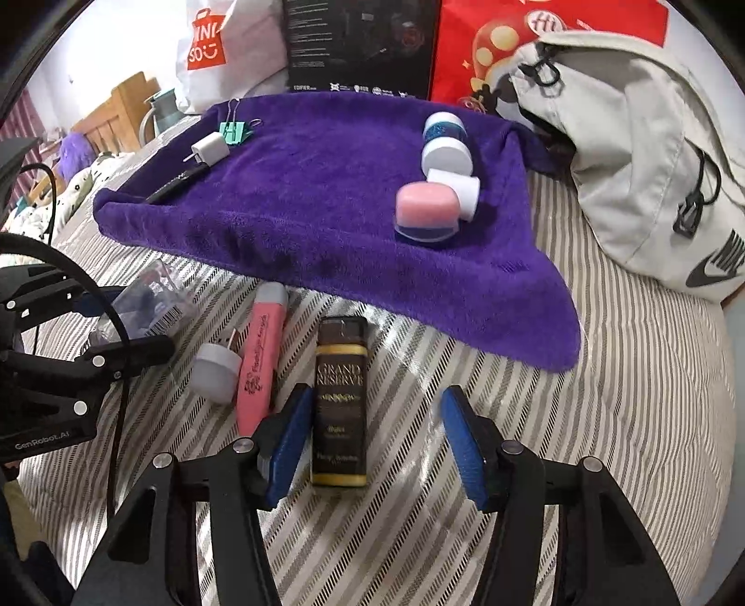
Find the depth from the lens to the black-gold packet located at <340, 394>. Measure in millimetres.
About 114 mm from the camera.
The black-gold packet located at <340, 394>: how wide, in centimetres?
Around 2.1 cm, I'd say.
